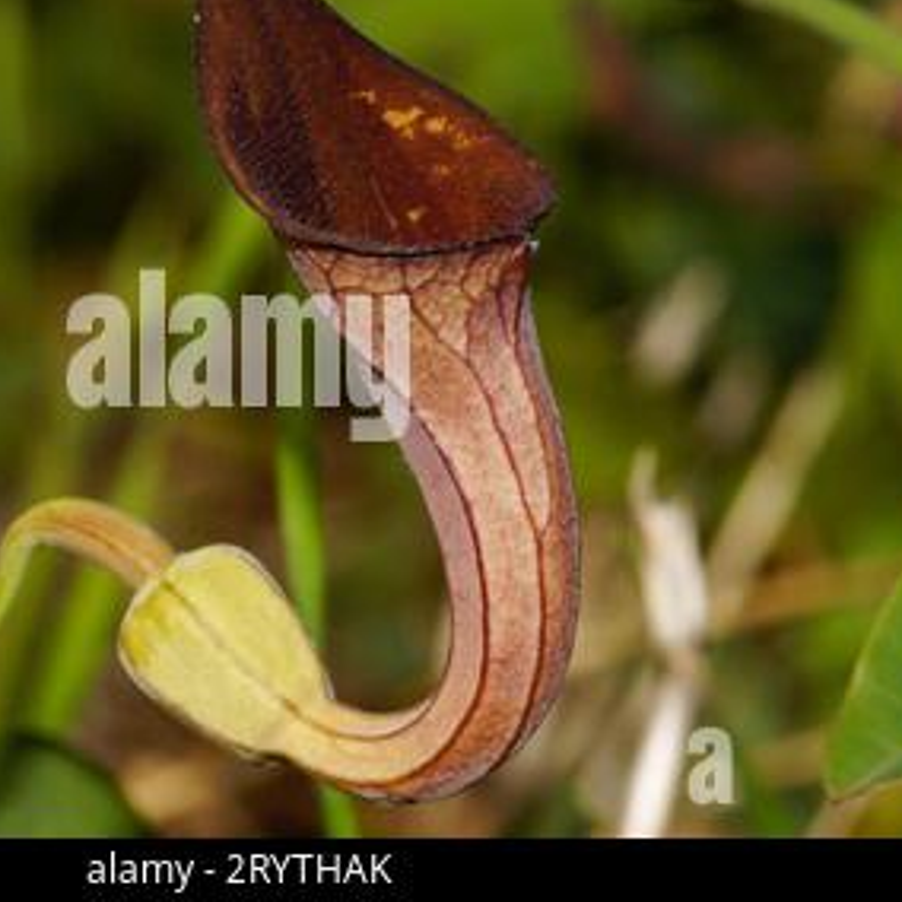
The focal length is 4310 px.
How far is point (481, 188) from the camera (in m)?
0.171
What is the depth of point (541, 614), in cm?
16.9
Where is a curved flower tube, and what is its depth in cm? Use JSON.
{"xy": [462, 395], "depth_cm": 17.0}
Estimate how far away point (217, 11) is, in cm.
17.0
